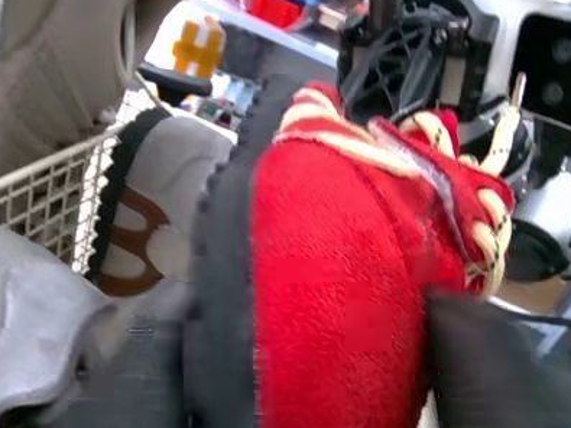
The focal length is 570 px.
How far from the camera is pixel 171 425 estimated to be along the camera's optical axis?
2.46 inches

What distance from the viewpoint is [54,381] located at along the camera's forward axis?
0.141m

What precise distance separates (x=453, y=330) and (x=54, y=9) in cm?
21.8

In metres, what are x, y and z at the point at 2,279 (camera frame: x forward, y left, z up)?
(0.148, 0.076, -0.018)

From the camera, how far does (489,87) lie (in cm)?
23.8

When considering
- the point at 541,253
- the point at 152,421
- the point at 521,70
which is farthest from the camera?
the point at 541,253

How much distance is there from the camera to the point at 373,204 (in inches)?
3.85

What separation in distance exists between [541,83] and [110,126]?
19.7 cm

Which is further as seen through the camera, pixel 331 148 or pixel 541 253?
pixel 541 253

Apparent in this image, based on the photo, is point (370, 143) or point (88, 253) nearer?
point (370, 143)

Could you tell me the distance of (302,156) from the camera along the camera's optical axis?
10.0cm

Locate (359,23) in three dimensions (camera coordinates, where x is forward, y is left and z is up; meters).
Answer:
(0.211, -0.026, 0.068)

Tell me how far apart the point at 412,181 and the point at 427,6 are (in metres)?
0.149

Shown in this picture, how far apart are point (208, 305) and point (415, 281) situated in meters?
0.036

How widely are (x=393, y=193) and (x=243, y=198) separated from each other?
3.0 centimetres

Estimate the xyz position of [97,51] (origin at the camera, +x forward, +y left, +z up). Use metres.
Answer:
(0.248, 0.081, 0.070)

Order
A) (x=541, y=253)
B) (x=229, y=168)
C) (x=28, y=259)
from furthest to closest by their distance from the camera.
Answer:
(x=541, y=253) > (x=28, y=259) > (x=229, y=168)

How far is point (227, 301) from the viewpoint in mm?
74

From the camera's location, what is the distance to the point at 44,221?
0.281 m

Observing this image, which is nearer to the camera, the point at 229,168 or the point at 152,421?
the point at 152,421

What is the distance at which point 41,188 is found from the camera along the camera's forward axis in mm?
274

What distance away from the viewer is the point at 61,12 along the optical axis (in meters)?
0.236
